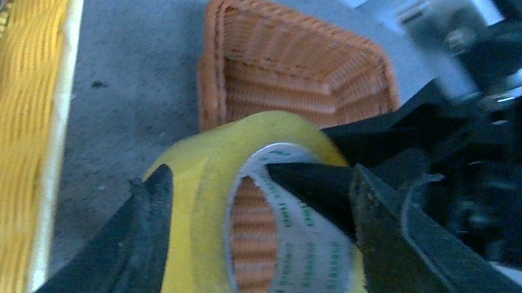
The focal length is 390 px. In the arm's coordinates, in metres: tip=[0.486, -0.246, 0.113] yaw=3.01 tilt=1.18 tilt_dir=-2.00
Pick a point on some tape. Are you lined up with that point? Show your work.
Tape: at (202, 230)
Going straight down, the gripper lands at: (183, 213)
Gap right in the image ≈ 0.009 m
Gap up in the image ≈ -0.004 m
Image right, in the arm's axes = (cos(yaw), sin(yaw)) = (cos(3.01), sin(3.01)) = (-0.991, 0.131)
Image up, in the arm's axes = (-sin(yaw), cos(yaw)) = (-0.131, -0.991)
Move = gap right × image right + gap up × image up = 0.009 × (-0.991, 0.131) + (-0.004) × (-0.131, -0.991) = (-0.008, 0.005) m
Target = tip + move = (0.486, -0.246) + (-0.008, 0.005) = (0.478, -0.241) m
Length of the move = √((-0.008)² + 0.005²) = 0.009 m
Lined up (within 0.02 m)? 0.009 < 0.02, so yes
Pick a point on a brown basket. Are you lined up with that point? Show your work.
Brown basket: at (299, 63)
Going straight down, the gripper lands at: (183, 213)
Gap right in the image ≈ 0.195 m
Gap up in the image ≈ 0.224 m
Image right, in the arm's axes = (cos(yaw), sin(yaw)) = (cos(3.01), sin(3.01)) = (-0.991, 0.131)
Image up, in the arm's axes = (-sin(yaw), cos(yaw)) = (-0.131, -0.991)
Move = gap right × image right + gap up × image up = 0.195 × (-0.991, 0.131) + 0.224 × (-0.131, -0.991) = (-0.223, -0.196) m
Target = tip + move = (0.486, -0.246) + (-0.223, -0.196) = (0.263, -0.442) m
Length of the move = √((-0.223)² + (-0.196)²) = 0.297 m
Lined up (within 0.02 m)? 0.297 ≥ 0.02, so no
